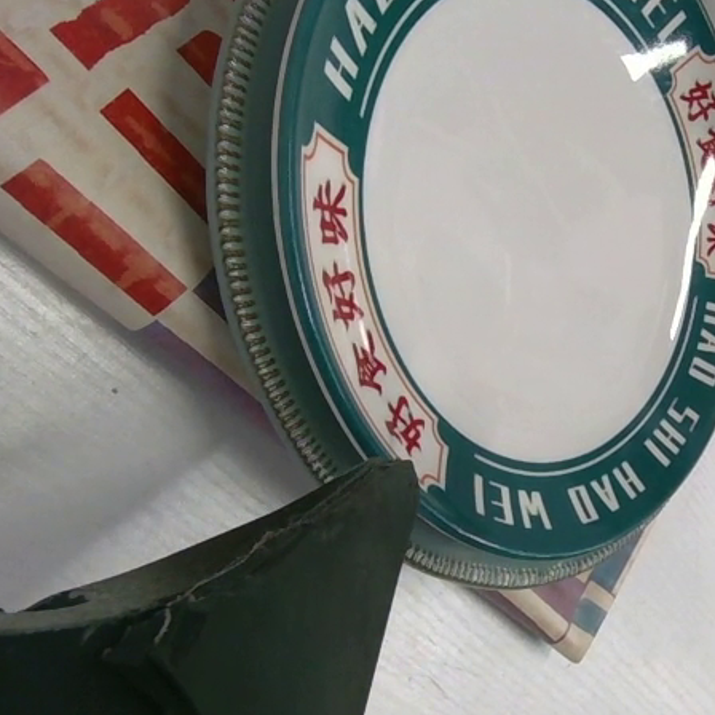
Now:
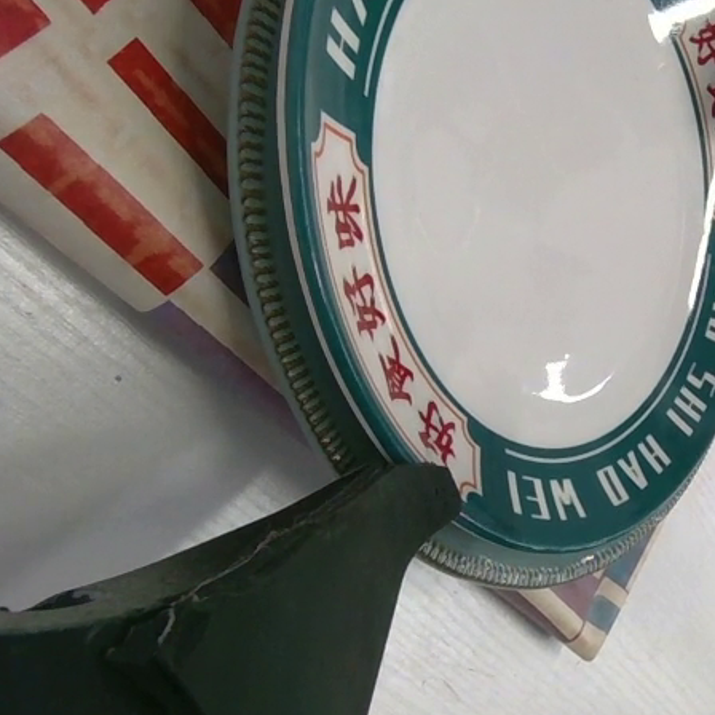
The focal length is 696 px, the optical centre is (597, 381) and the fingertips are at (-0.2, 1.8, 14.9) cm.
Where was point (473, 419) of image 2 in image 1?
[445, 421]
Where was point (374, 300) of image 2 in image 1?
[353, 295]
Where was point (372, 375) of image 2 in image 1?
[344, 363]
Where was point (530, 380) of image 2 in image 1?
[507, 399]
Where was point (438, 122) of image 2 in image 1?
[431, 147]
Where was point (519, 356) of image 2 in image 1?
[495, 365]
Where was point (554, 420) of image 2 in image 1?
[527, 438]
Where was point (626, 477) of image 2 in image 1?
[598, 498]
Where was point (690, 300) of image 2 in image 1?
[672, 338]
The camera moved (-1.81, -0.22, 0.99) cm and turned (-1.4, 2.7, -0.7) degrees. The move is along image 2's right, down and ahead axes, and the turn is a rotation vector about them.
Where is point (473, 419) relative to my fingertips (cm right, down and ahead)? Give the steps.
In image 1: (445, 421)
Lens distortion: small
With the camera's turn undone = (445, 421) rotated by (1.4, -2.7, 0.7) degrees = (410, 402)
Parallax in x = 410 - 473 = -63 px
Pixels from centre = 410 - 597 = -187 px
Depth = (focal length * move right - pixels from centre * move ahead) / parallax = (696 * (-1.81) - (-187) * 0.99) / (-63) = (-1259.76 - (-185.13)) / (-63) = -1074.63 / (-63) = 17.1 cm
Right of the camera = (x - centre x) * depth / focal length = (473 - 597) * 17.1 / 696 = -3.0 cm
Down from the camera = (y - centre y) * depth / focal length = (419 - 381) * 17.1 / 696 = 0.9 cm
Offset = (right, down, depth) - fingertips = (-3.0, 0.9, 17.1) - (-0.2, 1.8, 14.9) = (-2.8, -0.9, 2.2) cm
Between the fingers? no
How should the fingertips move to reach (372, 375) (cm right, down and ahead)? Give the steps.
In image 1: (344, 363)
Lens distortion: small
With the camera's turn undone = (344, 363) rotated by (1.4, -2.7, 0.7) degrees = (306, 342)
Parallax in x = 306 - 372 = -66 px
Pixels from centre = 306 - 597 = -291 px
Depth = (focal length * move right - pixels from centre * move ahead) / parallax = (696 * (-1.81) - (-291) * 0.99) / (-66) = (-1259.76 - (-288.09)) / (-66) = -971.67 / (-66) = 14.7 cm
Right of the camera = (x - centre x) * depth / focal length = (372 - 597) * 14.7 / 696 = -4.8 cm
Down from the camera = (y - centre y) * depth / focal length = (375 - 381) * 14.7 / 696 = -0.1 cm
Offset = (right, down, depth) - fingertips = (-4.8, -0.1, 14.7) - (-0.2, 1.8, 14.9) = (-4.6, -1.9, -0.2) cm
Between the fingers? maybe
